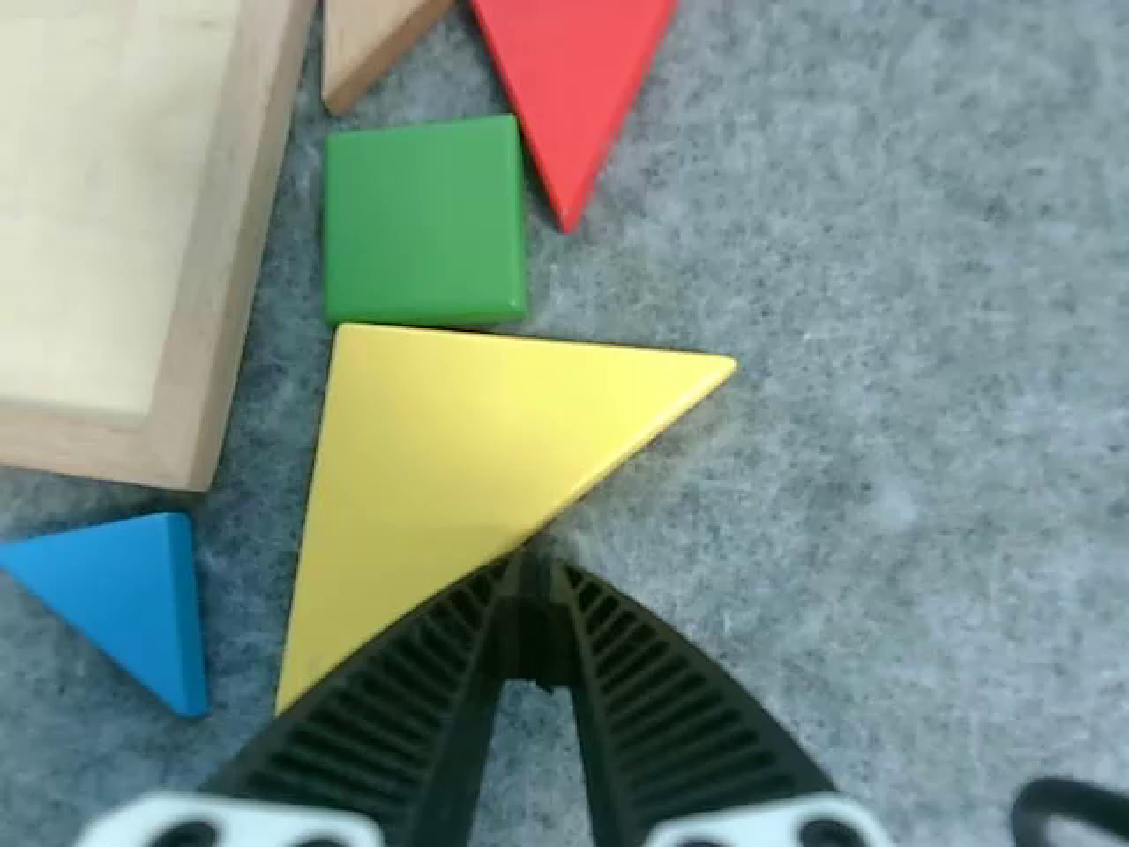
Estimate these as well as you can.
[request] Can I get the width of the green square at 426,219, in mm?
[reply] 36 mm
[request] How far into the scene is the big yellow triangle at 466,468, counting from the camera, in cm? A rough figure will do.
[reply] 13 cm
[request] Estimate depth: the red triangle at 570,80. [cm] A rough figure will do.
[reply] 14 cm
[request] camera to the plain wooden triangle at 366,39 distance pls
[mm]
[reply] 146 mm
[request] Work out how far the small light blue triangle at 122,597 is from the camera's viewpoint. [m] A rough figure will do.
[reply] 0.14 m
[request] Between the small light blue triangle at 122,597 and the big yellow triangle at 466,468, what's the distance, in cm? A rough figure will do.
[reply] 6 cm
